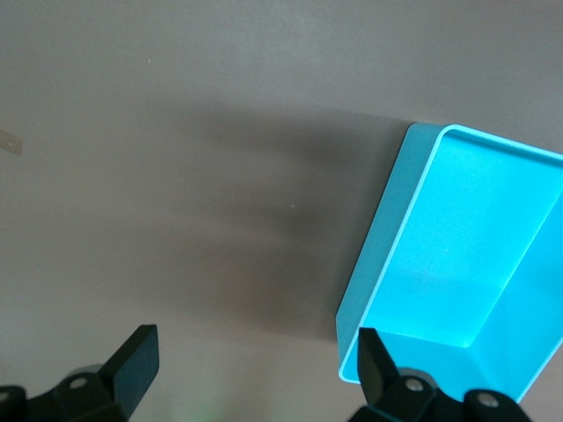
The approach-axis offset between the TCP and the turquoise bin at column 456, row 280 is 30.6 centimeters.
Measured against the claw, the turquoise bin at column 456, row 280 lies right.
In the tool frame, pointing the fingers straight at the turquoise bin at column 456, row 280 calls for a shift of 25.8 centimeters right and 7.3 centimeters down.
